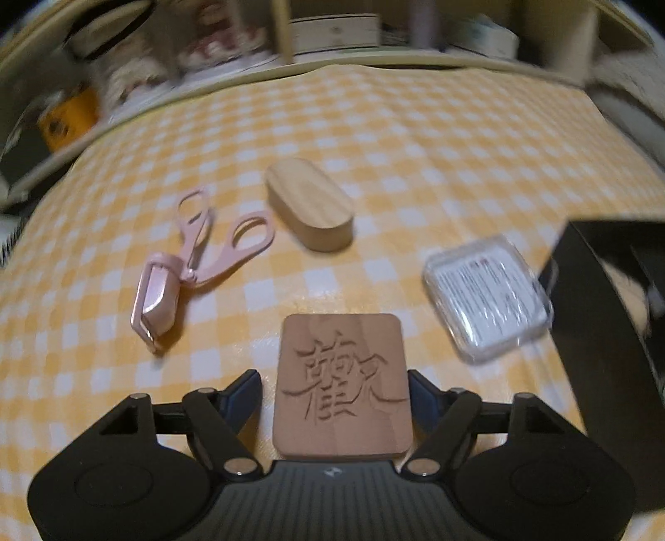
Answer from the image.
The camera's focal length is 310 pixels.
Prompt: What's the camera depth reading for the spot at pixel (307, 511)? No need to be exact.
Response: ~5 centimetres

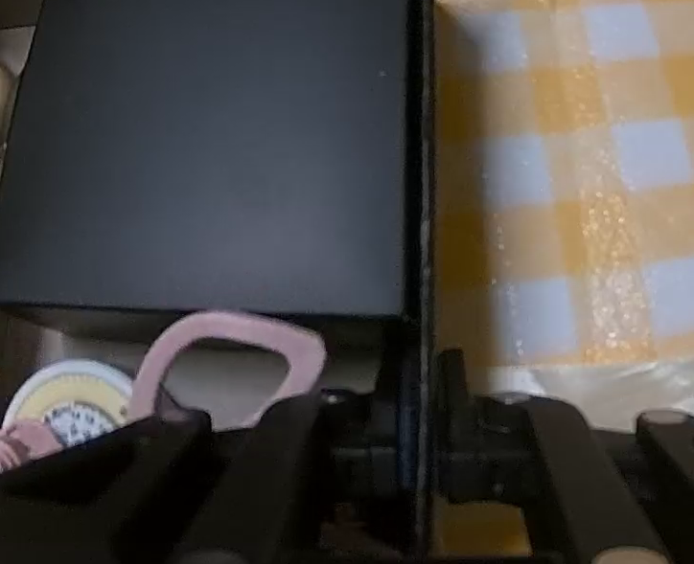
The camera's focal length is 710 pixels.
Prompt: What's the camera depth reading for the spot at pixel (178, 110)? No need to be exact.
Response: ~15 centimetres

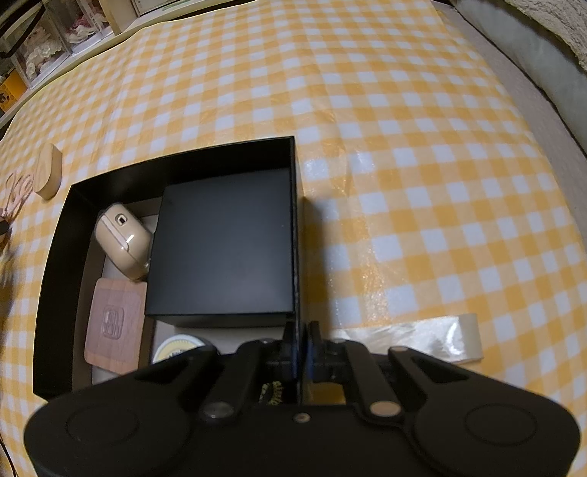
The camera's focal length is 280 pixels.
Prompt: What's the camera depth reading for the spot at pixel (115, 180)? No need to be exact.
Response: ~18 centimetres

